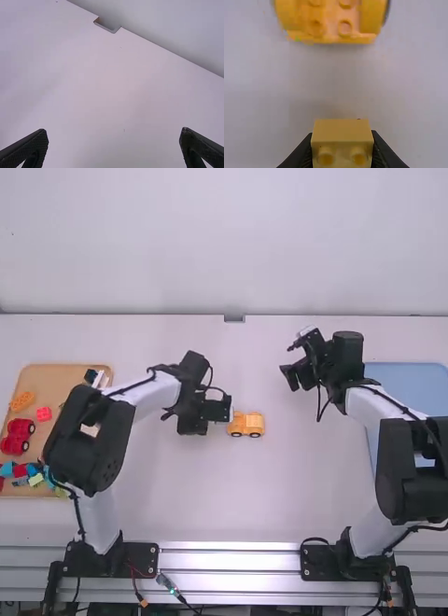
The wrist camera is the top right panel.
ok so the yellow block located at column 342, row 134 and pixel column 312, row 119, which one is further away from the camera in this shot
Pixel column 312, row 119 is farther.

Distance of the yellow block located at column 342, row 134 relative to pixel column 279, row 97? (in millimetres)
Just about 61 millimetres.

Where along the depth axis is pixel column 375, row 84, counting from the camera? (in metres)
About 0.110 metres.

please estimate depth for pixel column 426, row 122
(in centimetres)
Somewhere near 11.3 centimetres.

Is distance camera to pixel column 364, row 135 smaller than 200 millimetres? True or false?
True.

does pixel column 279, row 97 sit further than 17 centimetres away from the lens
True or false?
False.

